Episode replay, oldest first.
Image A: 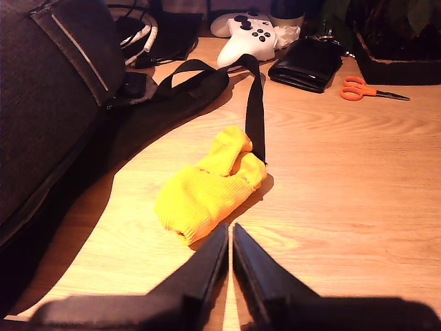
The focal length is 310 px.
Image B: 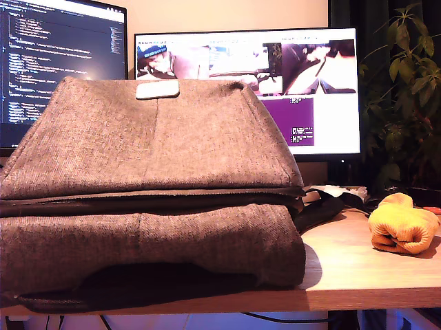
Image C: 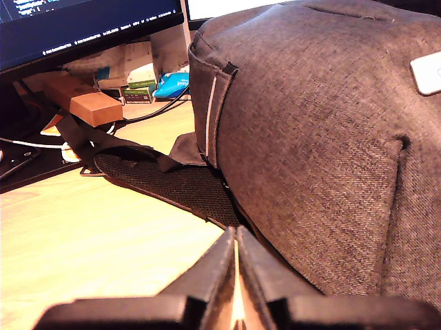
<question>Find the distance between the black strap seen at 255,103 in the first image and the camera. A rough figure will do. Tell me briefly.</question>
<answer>442 mm or so.</answer>
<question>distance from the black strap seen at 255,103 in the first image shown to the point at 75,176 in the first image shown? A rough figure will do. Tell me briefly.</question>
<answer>Just about 253 mm.</answer>
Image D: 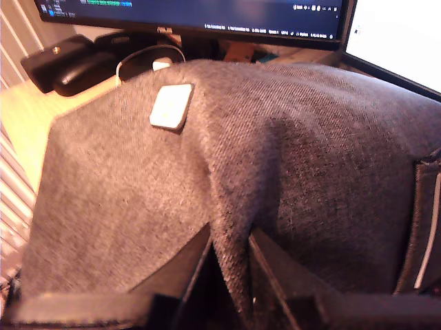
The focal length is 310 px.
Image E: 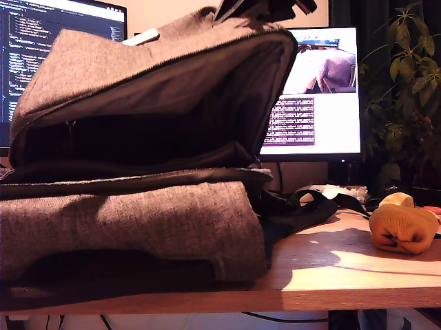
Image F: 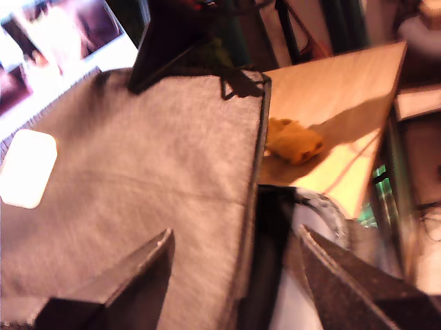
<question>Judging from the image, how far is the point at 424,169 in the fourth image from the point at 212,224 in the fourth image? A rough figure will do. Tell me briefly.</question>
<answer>~132 mm</answer>
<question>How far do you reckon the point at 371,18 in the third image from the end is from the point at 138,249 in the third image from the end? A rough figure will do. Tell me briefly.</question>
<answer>About 451 mm.</answer>
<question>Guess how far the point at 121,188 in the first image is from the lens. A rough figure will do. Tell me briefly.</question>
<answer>Maybe 368 mm.</answer>
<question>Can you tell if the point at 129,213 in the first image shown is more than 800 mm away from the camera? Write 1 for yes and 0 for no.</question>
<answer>0</answer>
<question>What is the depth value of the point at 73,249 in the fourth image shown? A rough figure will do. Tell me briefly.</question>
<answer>The depth is 204 mm.</answer>
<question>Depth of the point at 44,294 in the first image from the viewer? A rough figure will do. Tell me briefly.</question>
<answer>That's 293 mm.</answer>
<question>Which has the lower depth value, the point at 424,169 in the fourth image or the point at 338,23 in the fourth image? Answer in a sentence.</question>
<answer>Pretty sure it's the point at 424,169 in the fourth image.</answer>
